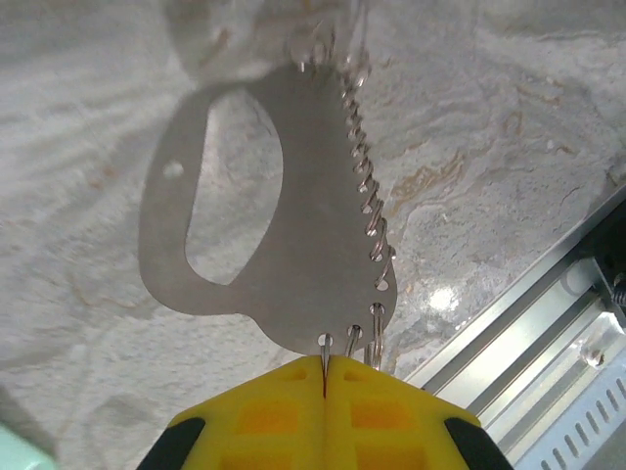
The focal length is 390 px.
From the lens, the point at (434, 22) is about 21.7 cm away.
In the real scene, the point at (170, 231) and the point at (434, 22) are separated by 18.5 cm, point to point.
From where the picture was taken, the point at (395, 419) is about 7.1 cm away.
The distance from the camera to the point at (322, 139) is 19.5 cm.
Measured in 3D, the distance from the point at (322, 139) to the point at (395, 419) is 15.0 cm.
